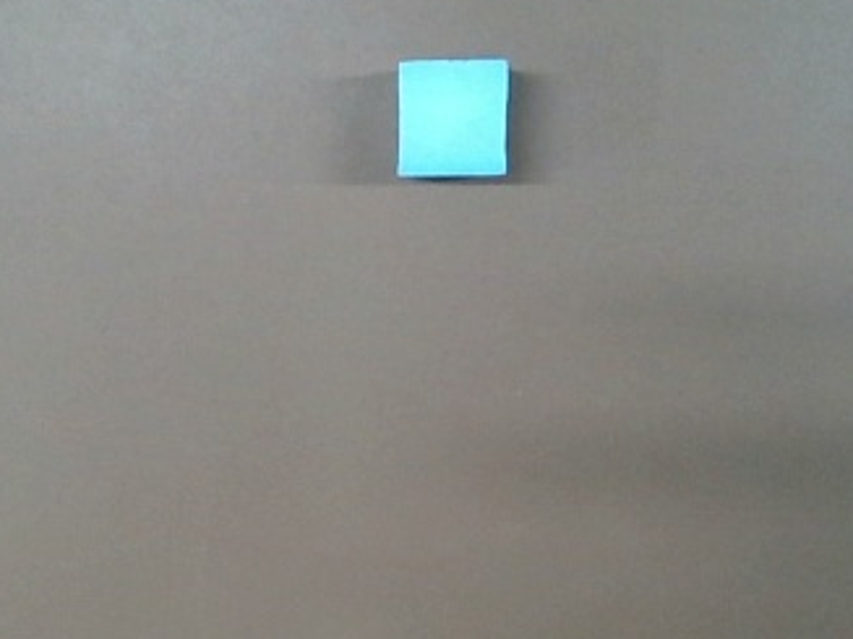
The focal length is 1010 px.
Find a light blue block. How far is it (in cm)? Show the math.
Location: (449, 100)
Edges: (453, 61), (453, 176)
Span in pixels = 176 - 61 = 115 px
True span ≈ 6.1 cm
Depth = focal length · true span / span in pixels = 1010 · 6.1 / 115 = 53.6 cm
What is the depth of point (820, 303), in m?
0.60
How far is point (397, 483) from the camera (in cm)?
65.1
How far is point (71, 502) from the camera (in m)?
0.68
